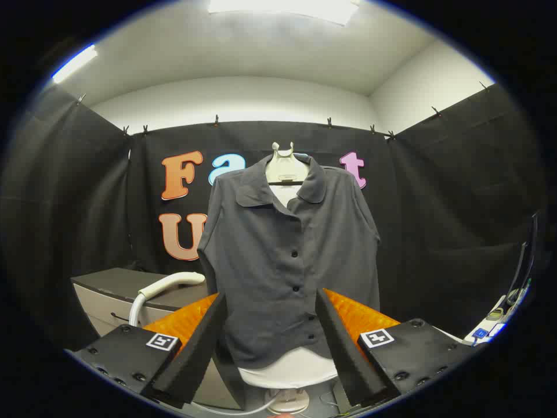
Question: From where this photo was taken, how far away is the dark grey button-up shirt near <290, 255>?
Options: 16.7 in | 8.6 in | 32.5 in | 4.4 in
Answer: 16.7 in

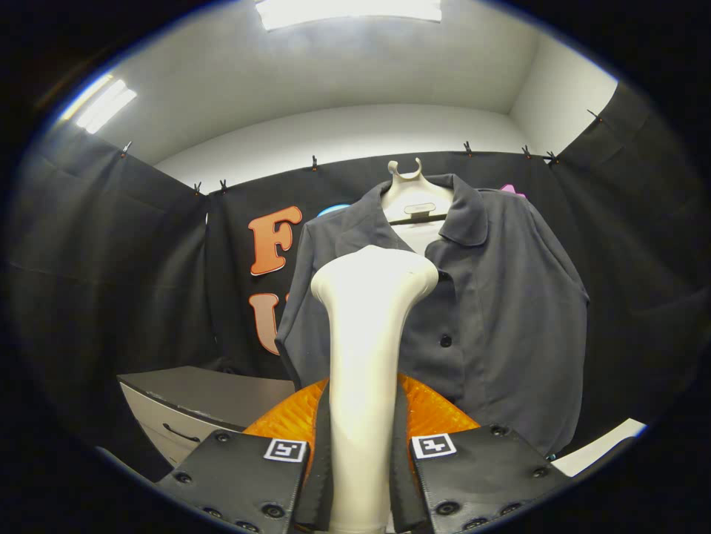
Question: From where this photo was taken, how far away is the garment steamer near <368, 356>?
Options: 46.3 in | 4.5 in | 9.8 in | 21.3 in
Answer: 4.5 in

